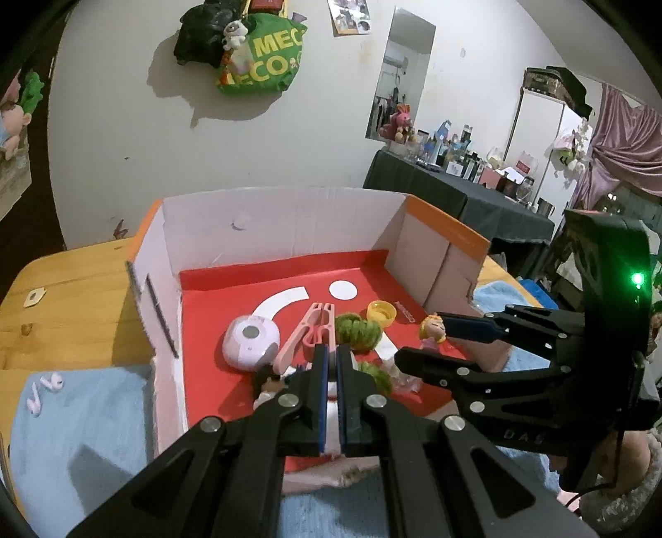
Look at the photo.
From where this photo was taken, how far away is the point at 273,414? Round it.
Answer: about 7 cm
From where this photo was taken, how far away is the point at 507,150? Round it.
Answer: about 148 cm
From where this photo was taken, how far away is the point at 497,108? Round it.
Answer: about 121 cm
From where this photo was taken, how far away is the point at 502,172? Round it.
Answer: about 131 cm
From where this photo was taken, how far away is the point at 407,390? Round it.
Answer: about 19 cm
From where this photo was taken, how far away is the point at 314,330? Round it.
Answer: about 14 cm
Please report the distance between the lens and the point at 303,192. Round it.
Answer: about 24 cm
